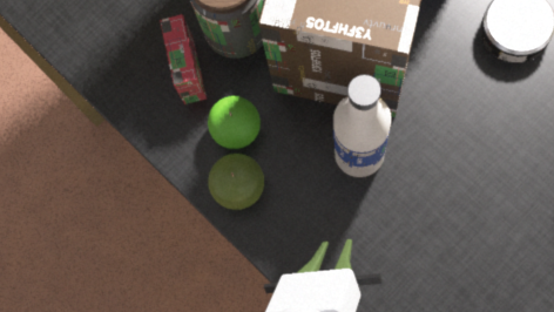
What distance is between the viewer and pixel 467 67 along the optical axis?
105.6 centimetres

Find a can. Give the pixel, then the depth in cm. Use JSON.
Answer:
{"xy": [518, 25], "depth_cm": 102.9}

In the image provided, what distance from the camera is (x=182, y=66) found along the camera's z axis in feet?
3.303

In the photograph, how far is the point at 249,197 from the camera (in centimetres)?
98.8

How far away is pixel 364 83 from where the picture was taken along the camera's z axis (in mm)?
818

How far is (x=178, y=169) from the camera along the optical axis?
1051mm

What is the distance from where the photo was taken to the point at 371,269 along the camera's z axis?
100.2 centimetres

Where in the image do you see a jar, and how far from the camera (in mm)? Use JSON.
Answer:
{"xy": [227, 0], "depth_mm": 945}

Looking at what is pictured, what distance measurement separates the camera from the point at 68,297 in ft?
5.565
